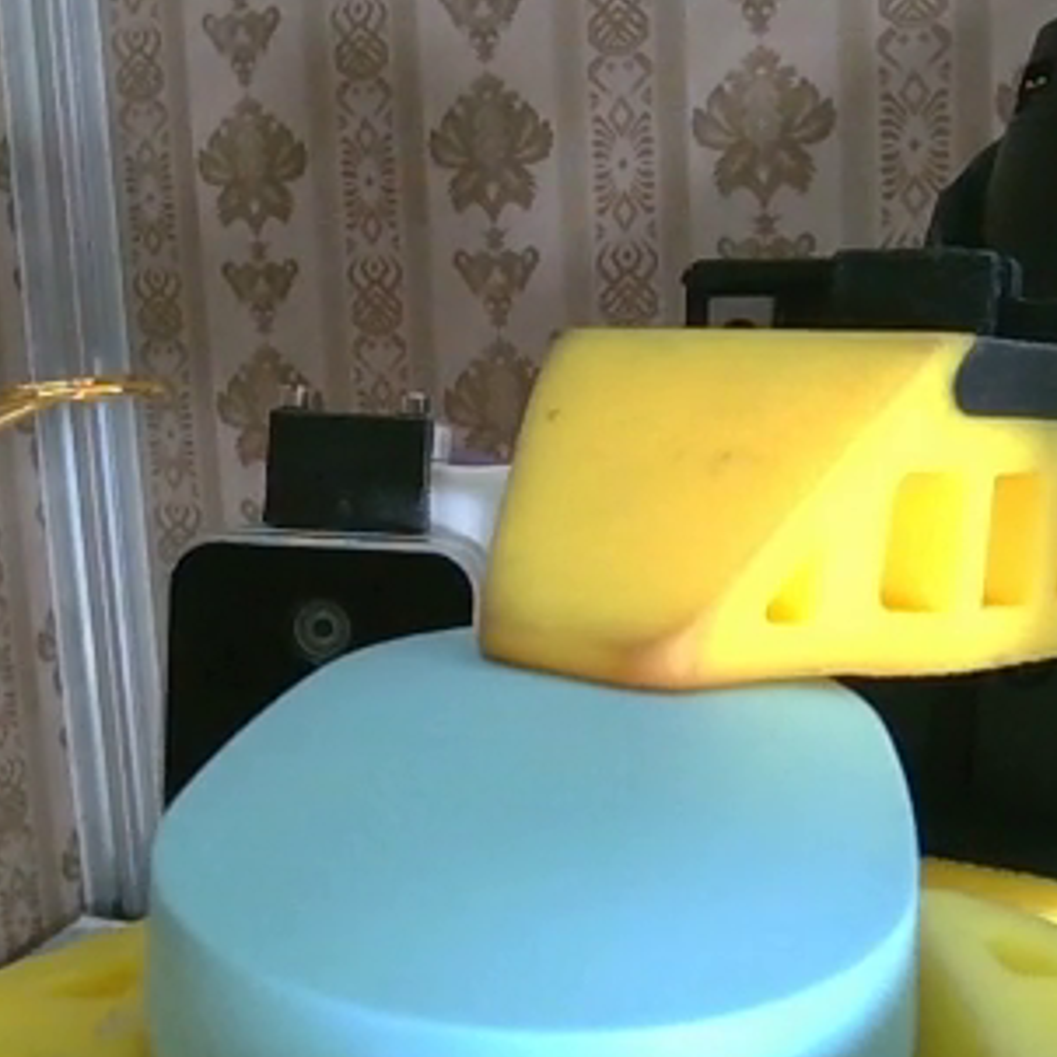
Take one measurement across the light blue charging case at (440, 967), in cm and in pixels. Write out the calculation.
True size: about 3.5 cm
Endpoints: (152, 967), (911, 967)
Size in the image = 911 - 152 = 759 px
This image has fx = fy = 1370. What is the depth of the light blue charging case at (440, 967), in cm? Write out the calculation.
Depth = focal length * true size / size in the image = 1370 * 3.5 / 759 = 6.3 cm
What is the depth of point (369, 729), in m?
0.079
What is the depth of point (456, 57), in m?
0.703
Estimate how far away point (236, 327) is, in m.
0.771
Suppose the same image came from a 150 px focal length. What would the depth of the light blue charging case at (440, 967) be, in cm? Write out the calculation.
Depth = focal length * true size / size in the image = 150 * 3.5 / 759 = 0.7 cm
